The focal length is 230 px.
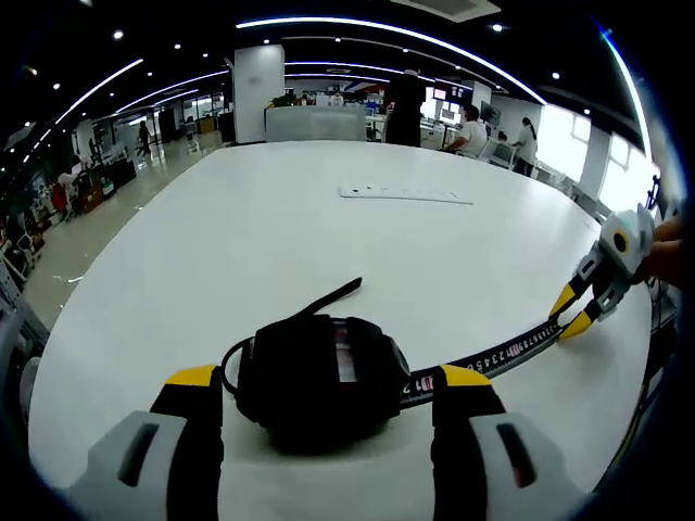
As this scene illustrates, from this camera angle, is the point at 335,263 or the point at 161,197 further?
the point at 161,197

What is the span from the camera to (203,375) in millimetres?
81

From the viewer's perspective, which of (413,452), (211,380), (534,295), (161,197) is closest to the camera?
(211,380)

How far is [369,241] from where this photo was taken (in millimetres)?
305

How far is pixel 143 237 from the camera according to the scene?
0.300 meters

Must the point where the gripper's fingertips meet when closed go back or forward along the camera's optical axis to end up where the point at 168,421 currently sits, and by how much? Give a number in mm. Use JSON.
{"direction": "back", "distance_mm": 69}

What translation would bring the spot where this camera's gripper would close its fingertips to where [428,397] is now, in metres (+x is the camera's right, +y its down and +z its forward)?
(0.065, 0.040, 0.028)

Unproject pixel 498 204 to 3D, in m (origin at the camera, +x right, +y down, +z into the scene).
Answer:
(0.422, -0.163, 0.483)

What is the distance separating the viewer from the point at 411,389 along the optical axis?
0.148 metres

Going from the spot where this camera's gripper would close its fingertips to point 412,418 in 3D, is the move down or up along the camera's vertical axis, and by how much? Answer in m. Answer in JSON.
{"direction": "down", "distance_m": 0.054}

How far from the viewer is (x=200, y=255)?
26.7cm

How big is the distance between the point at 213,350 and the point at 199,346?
0.61 inches

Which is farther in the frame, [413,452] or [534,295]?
[534,295]

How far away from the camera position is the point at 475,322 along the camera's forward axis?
20.5 centimetres

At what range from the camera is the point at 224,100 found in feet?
13.126

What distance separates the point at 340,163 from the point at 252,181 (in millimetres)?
257

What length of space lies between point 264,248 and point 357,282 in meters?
0.131

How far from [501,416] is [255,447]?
14.8 centimetres

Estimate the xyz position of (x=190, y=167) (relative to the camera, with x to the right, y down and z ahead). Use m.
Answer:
(-0.508, -0.342, 0.625)

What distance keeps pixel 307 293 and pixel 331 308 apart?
0.031 metres

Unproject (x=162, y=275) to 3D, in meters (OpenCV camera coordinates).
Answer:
(-0.227, 0.011, 0.235)

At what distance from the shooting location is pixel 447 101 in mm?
4021

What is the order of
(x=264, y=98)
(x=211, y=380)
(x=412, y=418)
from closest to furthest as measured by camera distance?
(x=211, y=380), (x=412, y=418), (x=264, y=98)

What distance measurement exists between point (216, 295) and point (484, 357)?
0.898 ft

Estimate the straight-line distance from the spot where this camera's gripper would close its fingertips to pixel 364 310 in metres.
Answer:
0.105

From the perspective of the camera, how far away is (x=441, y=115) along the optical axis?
4.088 m
